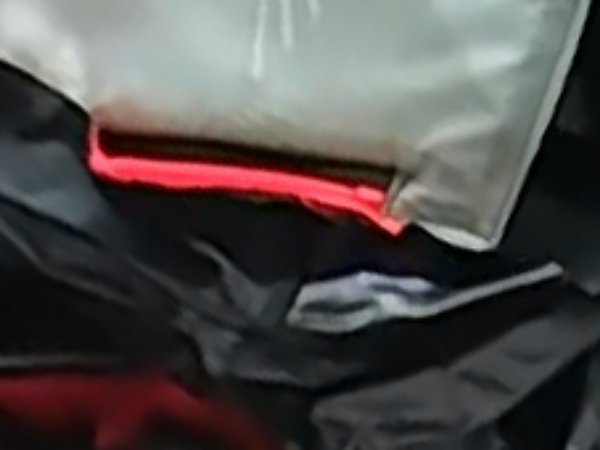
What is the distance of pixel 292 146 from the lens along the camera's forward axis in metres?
0.79

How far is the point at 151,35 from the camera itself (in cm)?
88.2

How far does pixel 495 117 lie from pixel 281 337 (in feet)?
0.42

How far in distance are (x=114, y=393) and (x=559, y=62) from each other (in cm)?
28.1

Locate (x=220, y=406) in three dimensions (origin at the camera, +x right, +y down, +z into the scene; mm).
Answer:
(-38, 87, 871)

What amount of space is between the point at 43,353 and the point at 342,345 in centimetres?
21.4

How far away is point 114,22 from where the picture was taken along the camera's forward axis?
900 mm

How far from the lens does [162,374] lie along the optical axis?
884 millimetres

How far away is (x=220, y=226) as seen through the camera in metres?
0.78

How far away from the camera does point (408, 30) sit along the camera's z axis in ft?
2.56

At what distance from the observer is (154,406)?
0.87m

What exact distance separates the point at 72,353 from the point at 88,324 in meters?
0.02

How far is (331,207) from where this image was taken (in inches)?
30.17

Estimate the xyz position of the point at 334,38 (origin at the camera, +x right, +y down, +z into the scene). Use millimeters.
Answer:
(15, -83, 804)

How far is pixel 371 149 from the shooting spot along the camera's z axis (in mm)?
765

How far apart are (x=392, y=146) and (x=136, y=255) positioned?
125 millimetres

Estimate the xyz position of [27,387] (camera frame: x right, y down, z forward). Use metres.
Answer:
(-0.132, 0.079, 0.887)
